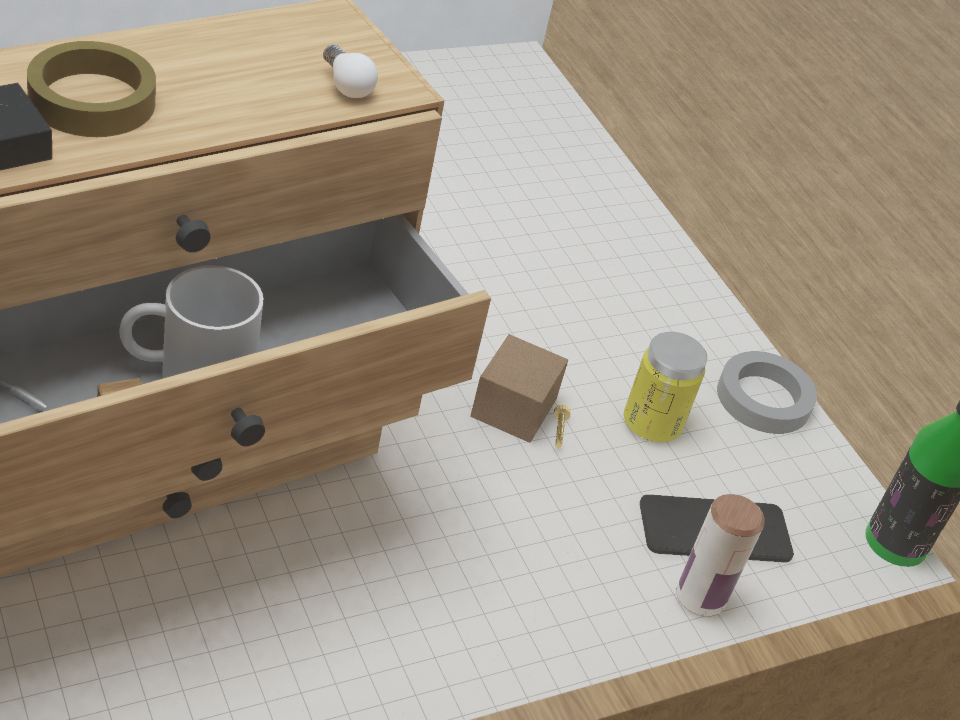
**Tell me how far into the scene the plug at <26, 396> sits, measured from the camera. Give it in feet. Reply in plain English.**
The plug at <26, 396> lies at roughly 4.0 feet from the camera.

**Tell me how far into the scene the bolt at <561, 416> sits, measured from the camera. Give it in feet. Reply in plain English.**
The bolt at <561, 416> lies at roughly 5.4 feet from the camera.

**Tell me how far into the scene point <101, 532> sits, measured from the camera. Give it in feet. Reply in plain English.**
Point <101, 532> lies at roughly 4.6 feet from the camera.

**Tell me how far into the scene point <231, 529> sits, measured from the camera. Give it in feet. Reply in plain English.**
Point <231, 529> lies at roughly 4.8 feet from the camera.

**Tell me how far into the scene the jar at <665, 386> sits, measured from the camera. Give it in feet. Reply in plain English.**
The jar at <665, 386> lies at roughly 5.2 feet from the camera.

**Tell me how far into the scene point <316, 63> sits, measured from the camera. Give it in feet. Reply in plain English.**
Point <316, 63> lies at roughly 4.2 feet from the camera.

